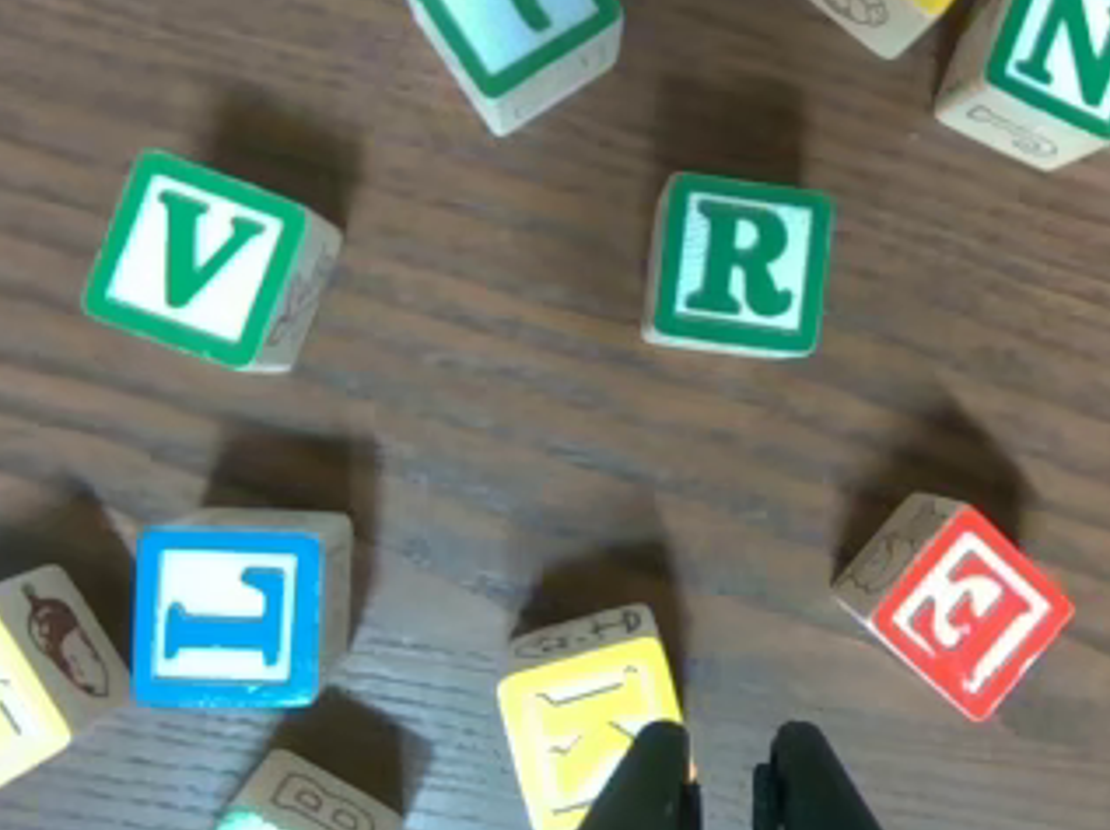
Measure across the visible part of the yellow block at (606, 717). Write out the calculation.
Real size ~ 3.1 cm
Edge pixels: (510, 744), (679, 697)
Apparent size = sqrt((679 - 510)**2 + (744 - 697)**2) = 175 px
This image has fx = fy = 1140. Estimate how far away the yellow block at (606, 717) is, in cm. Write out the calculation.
Depth = focal length * real size / apparent size = 1140 * 3.1 / 175 = 20.2 cm
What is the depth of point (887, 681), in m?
0.239
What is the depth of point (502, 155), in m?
0.228
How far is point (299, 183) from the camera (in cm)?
22.3
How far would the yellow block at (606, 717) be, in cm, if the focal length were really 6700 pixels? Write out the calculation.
Depth = focal length * real size / apparent size = 6700 * 3.1 / 175 = 118.7 cm
